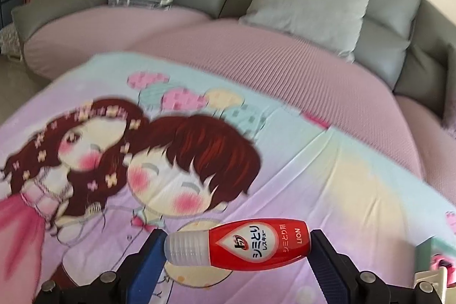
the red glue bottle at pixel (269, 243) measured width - 0.024 meters
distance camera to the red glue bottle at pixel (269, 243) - 0.102 meters
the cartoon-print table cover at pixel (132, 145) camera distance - 0.224 meters
